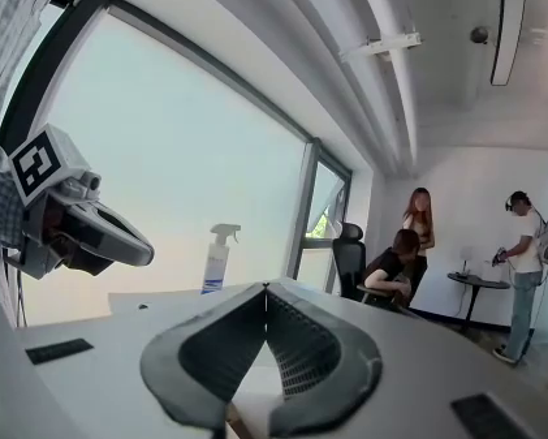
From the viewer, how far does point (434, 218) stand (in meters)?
2.481

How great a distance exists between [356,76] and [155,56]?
1152 millimetres

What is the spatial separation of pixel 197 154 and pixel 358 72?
3.539ft

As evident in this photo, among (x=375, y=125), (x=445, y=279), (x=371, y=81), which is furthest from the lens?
(x=445, y=279)

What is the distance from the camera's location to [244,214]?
125.6 centimetres

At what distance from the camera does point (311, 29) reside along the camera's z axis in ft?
2.464

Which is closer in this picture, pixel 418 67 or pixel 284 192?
pixel 284 192

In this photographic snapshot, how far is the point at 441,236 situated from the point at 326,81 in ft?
8.919

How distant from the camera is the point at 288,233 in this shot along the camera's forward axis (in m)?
1.641

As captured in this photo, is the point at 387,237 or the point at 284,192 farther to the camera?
the point at 387,237

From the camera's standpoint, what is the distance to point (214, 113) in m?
0.972

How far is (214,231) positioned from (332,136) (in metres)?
1.342

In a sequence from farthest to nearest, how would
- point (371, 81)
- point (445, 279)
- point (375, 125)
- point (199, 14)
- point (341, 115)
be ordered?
point (445, 279) → point (375, 125) → point (341, 115) → point (371, 81) → point (199, 14)

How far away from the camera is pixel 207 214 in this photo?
3.466ft

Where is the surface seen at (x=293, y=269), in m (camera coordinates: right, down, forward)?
(0.157, 0.400, 1.583)

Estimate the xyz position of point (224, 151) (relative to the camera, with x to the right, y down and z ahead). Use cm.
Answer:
(-28.6, -38.7, 107.0)

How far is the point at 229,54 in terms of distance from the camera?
0.775 metres

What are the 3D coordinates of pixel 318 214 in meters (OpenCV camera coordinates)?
(0.500, -0.054, 2.203)

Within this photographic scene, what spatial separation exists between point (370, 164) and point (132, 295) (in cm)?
229.9

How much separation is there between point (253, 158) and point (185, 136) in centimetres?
47.7

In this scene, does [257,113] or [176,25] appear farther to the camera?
[257,113]

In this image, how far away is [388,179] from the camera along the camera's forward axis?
296.0cm

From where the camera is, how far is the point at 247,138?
1.185 metres
